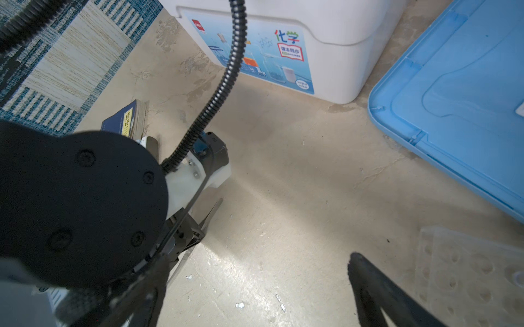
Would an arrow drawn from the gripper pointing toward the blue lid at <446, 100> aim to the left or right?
Right

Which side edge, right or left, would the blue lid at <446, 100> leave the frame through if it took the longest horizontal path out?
Left

